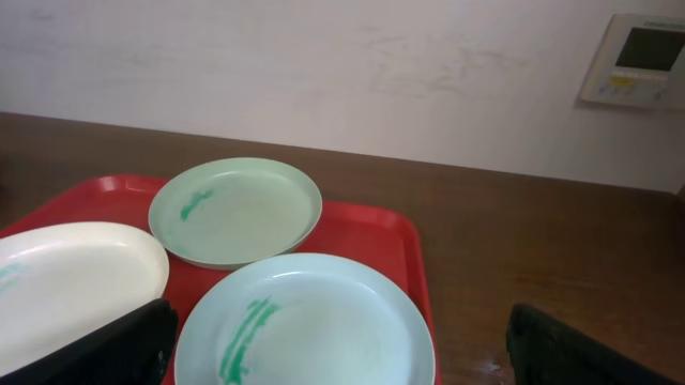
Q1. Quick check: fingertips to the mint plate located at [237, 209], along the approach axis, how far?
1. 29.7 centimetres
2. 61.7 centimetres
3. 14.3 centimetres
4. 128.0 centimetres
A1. 1

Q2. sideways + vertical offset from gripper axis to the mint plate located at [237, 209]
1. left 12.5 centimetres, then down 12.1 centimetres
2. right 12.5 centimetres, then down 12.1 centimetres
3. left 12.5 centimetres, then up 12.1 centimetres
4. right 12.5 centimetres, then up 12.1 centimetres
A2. 1

